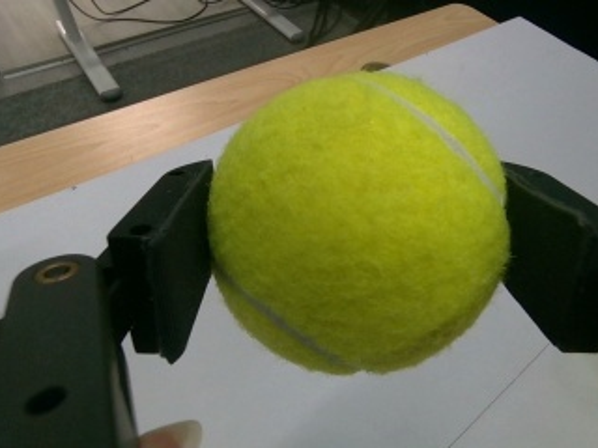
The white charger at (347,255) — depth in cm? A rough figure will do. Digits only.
Not in frame
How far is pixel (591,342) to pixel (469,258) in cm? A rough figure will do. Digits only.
3
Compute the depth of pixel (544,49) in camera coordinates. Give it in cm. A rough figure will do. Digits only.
51
